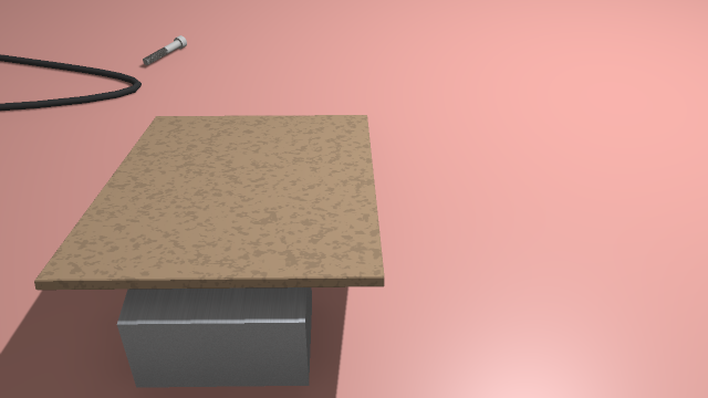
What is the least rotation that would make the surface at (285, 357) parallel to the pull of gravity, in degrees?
0 degrees.

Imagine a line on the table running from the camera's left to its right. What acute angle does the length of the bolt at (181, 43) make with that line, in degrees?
57 degrees.

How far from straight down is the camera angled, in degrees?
51 degrees.

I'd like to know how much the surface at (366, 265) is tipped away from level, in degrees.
15 degrees.

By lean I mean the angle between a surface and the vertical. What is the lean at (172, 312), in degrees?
90 degrees.

